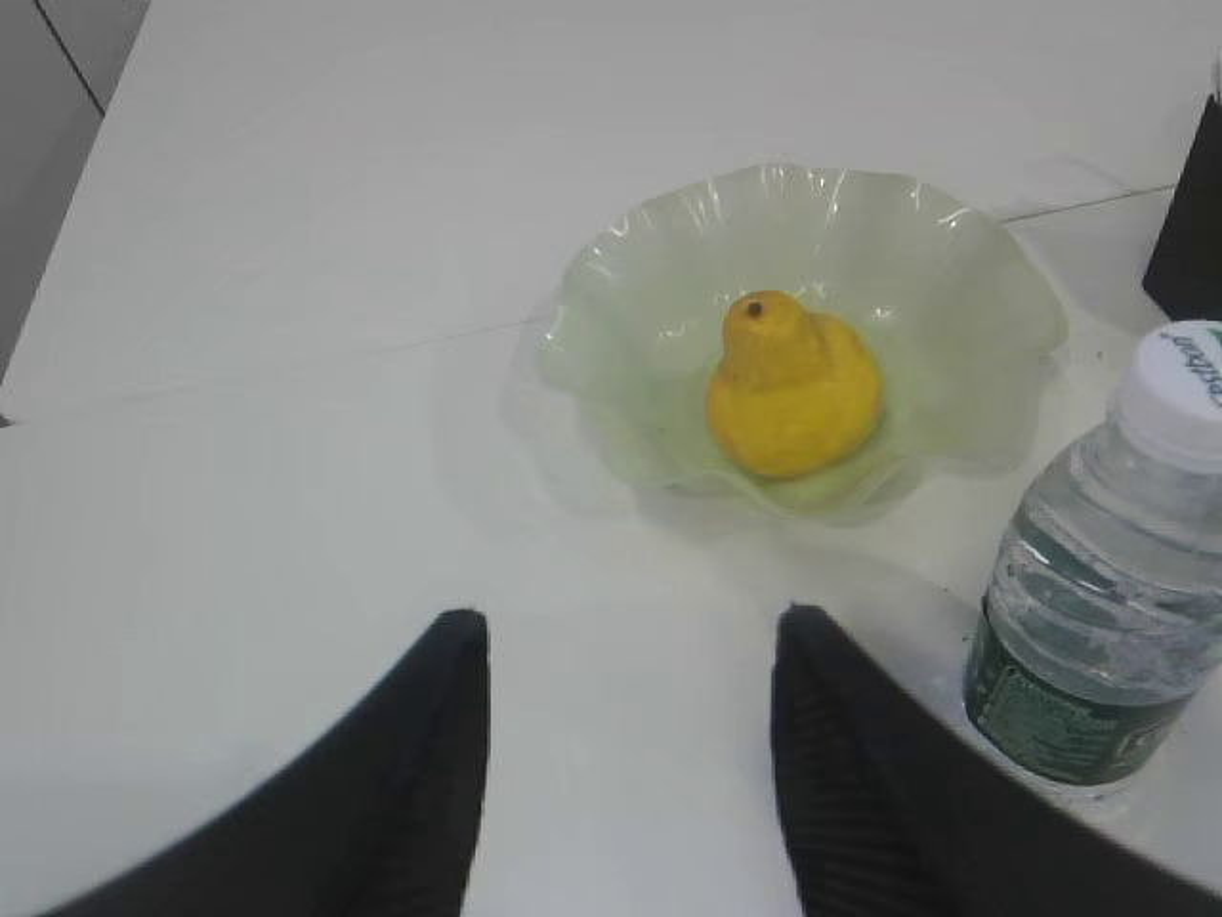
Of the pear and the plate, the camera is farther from the plate.
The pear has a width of 0.071 m.
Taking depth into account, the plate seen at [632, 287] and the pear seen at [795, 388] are 0.123 m apart.
